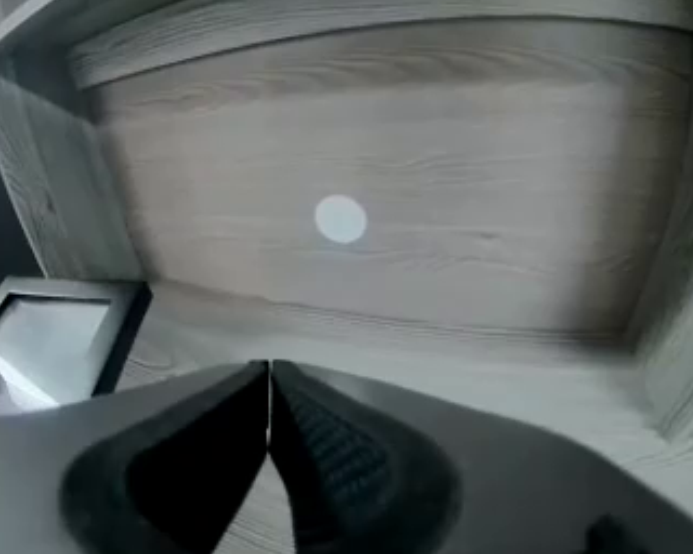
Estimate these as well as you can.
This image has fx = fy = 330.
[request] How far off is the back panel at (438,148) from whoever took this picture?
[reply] 0.248 metres
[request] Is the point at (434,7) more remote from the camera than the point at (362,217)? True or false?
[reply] false
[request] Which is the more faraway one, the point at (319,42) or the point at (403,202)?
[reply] the point at (403,202)
